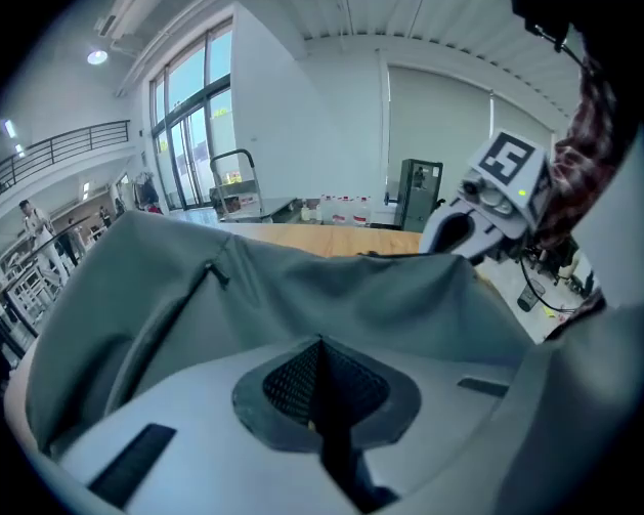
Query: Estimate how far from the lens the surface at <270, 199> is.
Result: 239 cm
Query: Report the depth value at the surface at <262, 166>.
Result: 228 cm
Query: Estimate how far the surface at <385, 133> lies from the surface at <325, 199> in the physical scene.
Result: 129 cm
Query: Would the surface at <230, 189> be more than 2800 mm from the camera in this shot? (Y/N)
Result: N
